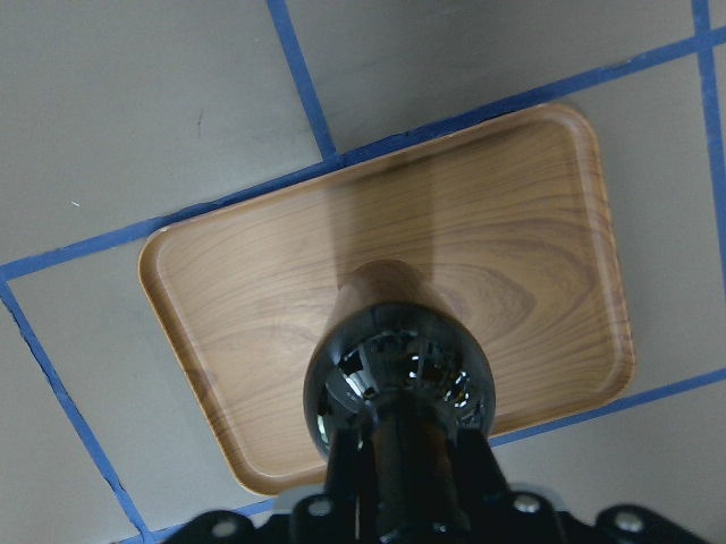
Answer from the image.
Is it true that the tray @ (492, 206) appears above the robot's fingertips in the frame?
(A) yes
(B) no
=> A
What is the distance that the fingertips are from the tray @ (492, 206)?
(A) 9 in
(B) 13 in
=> A
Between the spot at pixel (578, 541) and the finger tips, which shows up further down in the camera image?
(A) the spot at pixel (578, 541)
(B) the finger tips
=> A
